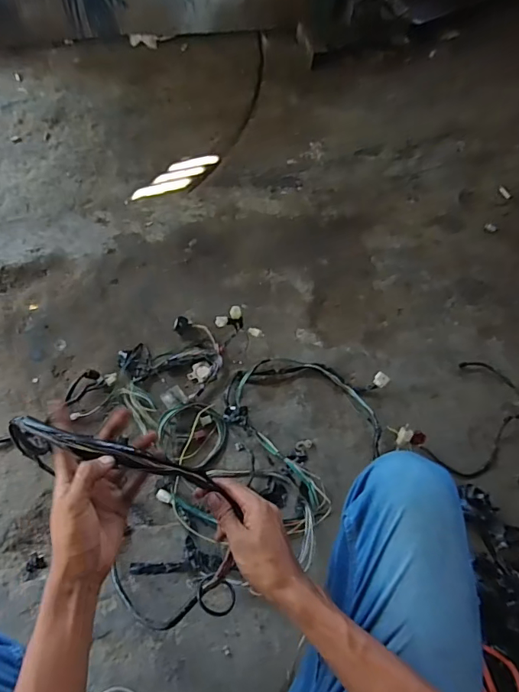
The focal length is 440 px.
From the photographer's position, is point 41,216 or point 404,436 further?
point 41,216

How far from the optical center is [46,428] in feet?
1.467

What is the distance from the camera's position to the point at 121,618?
0.664 m

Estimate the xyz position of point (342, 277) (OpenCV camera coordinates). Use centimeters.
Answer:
(19.6, -15.7, 112.3)

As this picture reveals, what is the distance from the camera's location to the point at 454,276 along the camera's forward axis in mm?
1149

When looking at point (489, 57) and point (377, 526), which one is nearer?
point (377, 526)

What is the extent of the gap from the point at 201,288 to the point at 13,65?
103.9cm

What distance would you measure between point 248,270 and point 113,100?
2.449 ft

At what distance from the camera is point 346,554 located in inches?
19.19

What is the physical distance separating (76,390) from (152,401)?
15.5 cm

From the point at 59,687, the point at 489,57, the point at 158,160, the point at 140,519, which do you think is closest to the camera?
the point at 59,687

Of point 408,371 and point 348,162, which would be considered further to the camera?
point 348,162

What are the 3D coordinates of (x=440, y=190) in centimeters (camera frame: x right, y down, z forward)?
(47.7, -40.3, 130.0)

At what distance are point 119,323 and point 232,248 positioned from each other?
1.099 feet

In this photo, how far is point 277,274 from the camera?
1106mm

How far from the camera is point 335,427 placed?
0.887 metres

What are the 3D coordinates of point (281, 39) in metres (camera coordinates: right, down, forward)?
(0.062, -0.984, 1.603)

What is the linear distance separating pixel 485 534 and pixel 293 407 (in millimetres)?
404

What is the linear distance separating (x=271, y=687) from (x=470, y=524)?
43.4 centimetres

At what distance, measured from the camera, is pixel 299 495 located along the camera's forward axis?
2.616 ft

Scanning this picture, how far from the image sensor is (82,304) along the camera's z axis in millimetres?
1024

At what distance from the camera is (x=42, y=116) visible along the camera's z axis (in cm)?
134.1

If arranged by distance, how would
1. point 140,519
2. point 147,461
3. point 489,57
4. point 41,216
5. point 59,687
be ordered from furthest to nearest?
point 489,57 > point 41,216 > point 140,519 > point 147,461 > point 59,687
